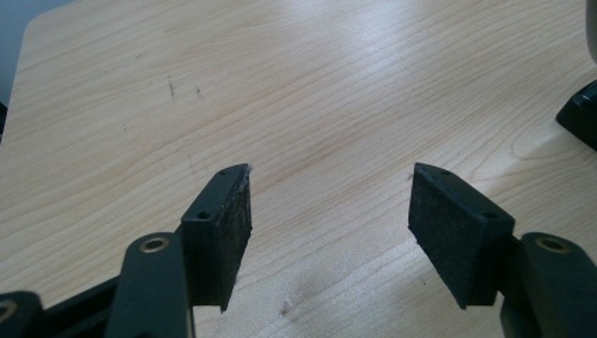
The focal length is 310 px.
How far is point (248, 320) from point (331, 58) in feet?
0.615

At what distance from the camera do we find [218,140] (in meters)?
0.208

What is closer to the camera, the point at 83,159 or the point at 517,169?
the point at 517,169

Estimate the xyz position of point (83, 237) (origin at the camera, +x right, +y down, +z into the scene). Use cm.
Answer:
(-12.9, 4.2, 18.3)

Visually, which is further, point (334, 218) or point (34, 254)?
point (34, 254)

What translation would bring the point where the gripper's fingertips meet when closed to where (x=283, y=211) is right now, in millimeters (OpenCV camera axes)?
(-18, 18, 56)

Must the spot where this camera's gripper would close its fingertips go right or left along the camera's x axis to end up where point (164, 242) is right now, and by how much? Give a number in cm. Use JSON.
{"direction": "left", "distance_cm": 4.0}

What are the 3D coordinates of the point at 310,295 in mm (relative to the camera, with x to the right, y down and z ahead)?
(6, 59, 141)

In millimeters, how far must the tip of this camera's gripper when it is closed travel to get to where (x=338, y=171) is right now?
65

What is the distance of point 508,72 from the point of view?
0.194 metres

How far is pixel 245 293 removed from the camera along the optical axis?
0.147 metres

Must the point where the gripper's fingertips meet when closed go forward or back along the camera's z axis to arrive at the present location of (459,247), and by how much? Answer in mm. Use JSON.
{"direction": "back", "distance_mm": 36}

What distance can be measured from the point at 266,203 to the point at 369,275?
0.219 feet

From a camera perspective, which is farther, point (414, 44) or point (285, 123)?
point (414, 44)

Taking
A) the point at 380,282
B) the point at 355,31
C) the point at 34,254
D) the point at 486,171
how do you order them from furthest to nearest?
1. the point at 355,31
2. the point at 34,254
3. the point at 486,171
4. the point at 380,282

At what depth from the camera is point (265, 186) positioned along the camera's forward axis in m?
0.179

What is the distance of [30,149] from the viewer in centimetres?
24.0

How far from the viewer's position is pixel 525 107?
177mm

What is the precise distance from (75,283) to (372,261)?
160 mm

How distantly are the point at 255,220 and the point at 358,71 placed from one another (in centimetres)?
13.0

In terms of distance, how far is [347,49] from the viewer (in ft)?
0.776

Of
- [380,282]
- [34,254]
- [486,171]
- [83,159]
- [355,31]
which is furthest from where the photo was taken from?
[355,31]

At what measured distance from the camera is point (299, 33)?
0.261 meters

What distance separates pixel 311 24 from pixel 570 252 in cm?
25.2

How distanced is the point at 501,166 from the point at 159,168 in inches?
8.04

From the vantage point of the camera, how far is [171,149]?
211 millimetres

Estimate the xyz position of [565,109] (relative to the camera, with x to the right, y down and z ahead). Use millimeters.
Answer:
(144, -31, 162)
